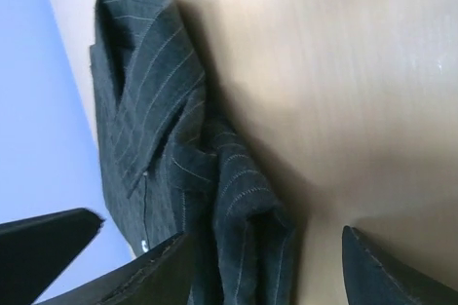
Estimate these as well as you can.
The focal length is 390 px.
[request] is it lined up with the fabric at (180,174) within 2cm or not
Reply YES or NO.
[reply] NO
[request] How far to go forward till I'm level with the fabric at (180,174)?
[reply] about 3.9cm
